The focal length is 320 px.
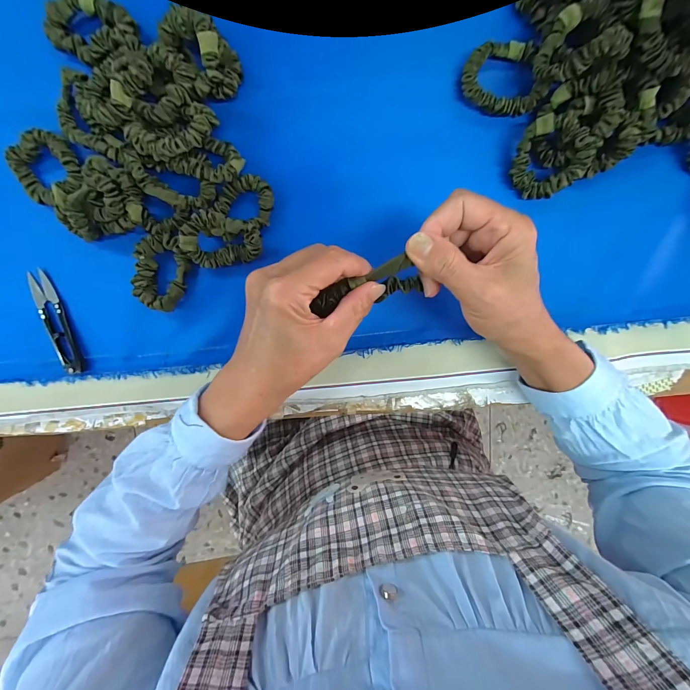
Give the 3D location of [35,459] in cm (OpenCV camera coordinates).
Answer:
(-87.5, 32.4, 89.5)

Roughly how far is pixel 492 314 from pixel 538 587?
16.6 centimetres

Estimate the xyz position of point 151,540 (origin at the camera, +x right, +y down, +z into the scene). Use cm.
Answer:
(-14.8, 15.0, 24.2)

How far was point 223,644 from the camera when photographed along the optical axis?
186 mm

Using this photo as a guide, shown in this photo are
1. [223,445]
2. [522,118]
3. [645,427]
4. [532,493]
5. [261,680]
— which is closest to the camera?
[261,680]

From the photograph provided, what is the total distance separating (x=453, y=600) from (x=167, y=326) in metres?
0.326

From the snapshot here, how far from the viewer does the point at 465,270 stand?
0.204m

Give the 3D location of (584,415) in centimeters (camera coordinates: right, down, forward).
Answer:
(20.3, 6.0, 26.8)

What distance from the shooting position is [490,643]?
169mm

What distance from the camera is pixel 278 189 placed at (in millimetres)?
334

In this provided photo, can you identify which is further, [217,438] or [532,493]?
[532,493]

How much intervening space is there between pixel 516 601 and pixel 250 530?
31.6cm

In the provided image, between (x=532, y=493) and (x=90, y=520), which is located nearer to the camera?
(x=90, y=520)

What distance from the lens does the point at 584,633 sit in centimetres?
16.3

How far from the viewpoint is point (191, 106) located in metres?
0.253

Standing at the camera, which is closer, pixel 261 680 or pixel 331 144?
pixel 261 680

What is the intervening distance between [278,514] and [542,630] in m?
0.279

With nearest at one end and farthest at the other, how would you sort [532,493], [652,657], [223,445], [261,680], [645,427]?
[652,657], [261,680], [223,445], [645,427], [532,493]

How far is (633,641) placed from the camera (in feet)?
0.496

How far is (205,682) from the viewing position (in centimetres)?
16.8

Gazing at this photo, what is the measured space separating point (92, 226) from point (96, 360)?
0.419 ft

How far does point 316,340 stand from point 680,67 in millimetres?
339

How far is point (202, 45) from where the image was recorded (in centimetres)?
24.2
